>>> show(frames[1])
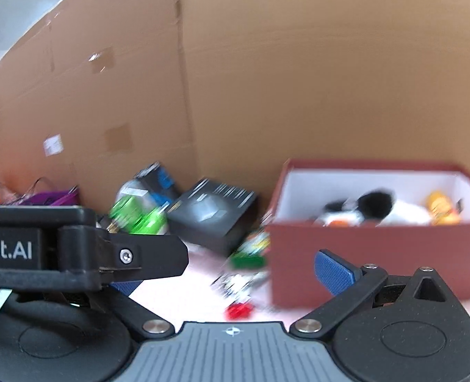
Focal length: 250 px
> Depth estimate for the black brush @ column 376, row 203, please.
279 mm
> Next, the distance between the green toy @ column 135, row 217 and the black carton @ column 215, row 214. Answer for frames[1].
116 mm
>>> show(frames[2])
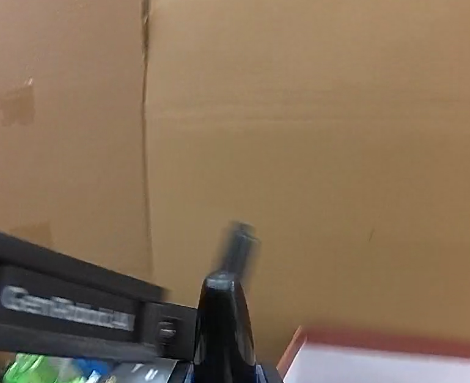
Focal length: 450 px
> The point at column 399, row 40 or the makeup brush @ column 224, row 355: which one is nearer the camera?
the makeup brush @ column 224, row 355
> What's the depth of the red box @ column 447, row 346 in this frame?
328 mm
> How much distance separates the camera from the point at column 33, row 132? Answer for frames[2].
465 mm
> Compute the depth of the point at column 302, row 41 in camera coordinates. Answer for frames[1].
298 mm
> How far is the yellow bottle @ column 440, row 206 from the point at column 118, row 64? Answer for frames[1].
572 mm
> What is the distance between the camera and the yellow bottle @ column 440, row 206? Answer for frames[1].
280 mm
